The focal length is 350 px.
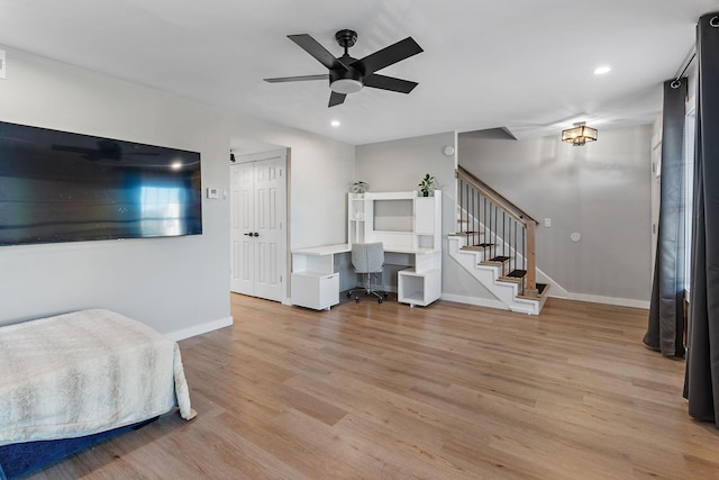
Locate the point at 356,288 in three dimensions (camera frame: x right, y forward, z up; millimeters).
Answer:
(-46, 5793, -798)

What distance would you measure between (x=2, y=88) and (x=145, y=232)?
1.35m

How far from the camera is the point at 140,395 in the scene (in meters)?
2.03

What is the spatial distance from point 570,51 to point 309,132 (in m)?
3.29

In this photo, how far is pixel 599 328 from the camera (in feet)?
12.7

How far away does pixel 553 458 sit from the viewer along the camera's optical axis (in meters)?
1.80

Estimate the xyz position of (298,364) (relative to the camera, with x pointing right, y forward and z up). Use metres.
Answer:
(-0.51, 2.92, -1.04)

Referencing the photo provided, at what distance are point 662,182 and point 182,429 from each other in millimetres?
4122

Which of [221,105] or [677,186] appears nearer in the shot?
[677,186]

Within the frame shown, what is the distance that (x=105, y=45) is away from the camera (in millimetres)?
2482

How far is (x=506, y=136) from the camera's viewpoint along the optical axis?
554 centimetres

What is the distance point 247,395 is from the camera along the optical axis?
7.98ft

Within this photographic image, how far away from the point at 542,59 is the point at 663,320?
97.4 inches

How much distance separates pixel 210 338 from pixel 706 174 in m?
4.08

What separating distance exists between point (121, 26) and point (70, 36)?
0.44 metres

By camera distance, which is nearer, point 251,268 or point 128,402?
point 128,402

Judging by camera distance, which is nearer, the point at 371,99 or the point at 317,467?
the point at 317,467

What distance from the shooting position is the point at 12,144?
2.46m

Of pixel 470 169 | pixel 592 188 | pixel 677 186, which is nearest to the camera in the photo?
pixel 677 186

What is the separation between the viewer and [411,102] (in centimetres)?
370

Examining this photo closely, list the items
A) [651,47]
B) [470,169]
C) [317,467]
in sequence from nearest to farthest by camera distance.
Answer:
[317,467] → [651,47] → [470,169]

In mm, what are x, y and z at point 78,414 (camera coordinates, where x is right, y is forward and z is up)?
(-1445, 1800, -894)

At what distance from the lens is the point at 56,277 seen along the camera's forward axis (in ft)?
8.94
